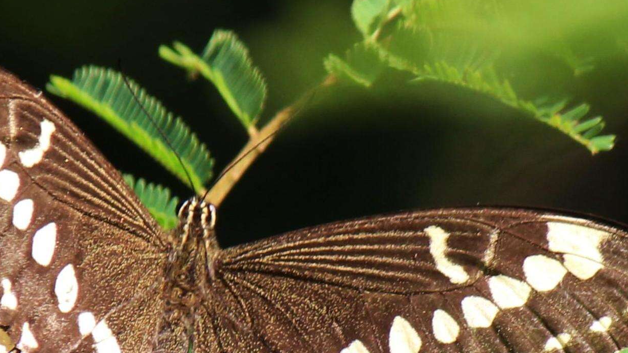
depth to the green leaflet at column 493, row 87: 17 centimeters.
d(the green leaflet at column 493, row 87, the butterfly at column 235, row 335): 4 centimeters.
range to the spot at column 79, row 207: 19 centimeters.
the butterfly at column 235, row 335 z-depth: 19 centimeters.
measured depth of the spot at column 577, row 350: 17 centimeters.
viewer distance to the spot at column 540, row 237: 17 centimeters.
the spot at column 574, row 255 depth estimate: 17 centimeters.
